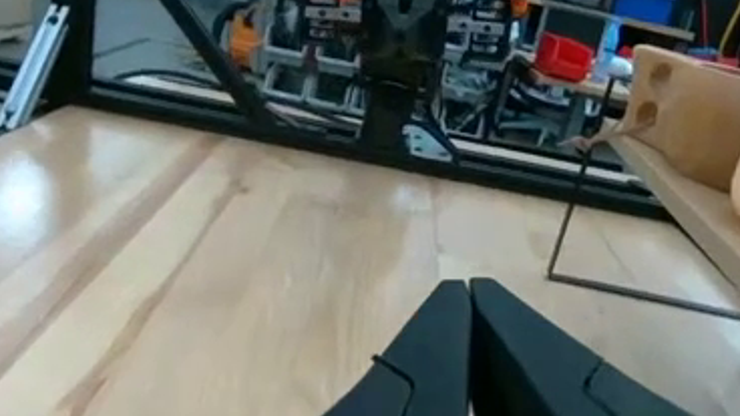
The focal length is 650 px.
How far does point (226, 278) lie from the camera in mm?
462

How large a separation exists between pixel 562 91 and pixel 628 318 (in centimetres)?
234.4

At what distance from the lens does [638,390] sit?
0.065 meters

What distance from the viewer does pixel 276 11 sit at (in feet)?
7.978

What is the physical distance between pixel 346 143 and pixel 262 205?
0.192 meters

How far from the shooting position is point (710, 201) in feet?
1.104

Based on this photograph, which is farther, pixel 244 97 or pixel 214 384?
pixel 244 97

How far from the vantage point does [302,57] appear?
7.658 feet

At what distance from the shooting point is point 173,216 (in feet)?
1.761

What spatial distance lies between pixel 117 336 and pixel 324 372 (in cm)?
12.1

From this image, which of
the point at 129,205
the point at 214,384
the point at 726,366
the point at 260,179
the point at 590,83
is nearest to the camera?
the point at 214,384

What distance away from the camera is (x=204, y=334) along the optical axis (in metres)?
0.398

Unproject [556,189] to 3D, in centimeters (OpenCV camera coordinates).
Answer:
(22.2, -2.2, 76.4)

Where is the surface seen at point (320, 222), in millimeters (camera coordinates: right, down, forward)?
(-43, 12, 584)

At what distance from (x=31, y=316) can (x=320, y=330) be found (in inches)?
6.67

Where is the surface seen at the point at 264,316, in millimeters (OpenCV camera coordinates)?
(-68, 70, 428)

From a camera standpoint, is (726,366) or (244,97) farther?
(244,97)

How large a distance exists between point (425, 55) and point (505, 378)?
19.29 inches

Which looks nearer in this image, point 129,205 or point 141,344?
point 141,344

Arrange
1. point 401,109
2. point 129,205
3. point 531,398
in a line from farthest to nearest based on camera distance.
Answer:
point 401,109 → point 129,205 → point 531,398

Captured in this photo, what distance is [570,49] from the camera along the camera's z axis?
2.312 meters

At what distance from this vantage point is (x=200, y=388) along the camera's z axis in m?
0.352

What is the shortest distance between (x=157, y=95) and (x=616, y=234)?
0.555 meters
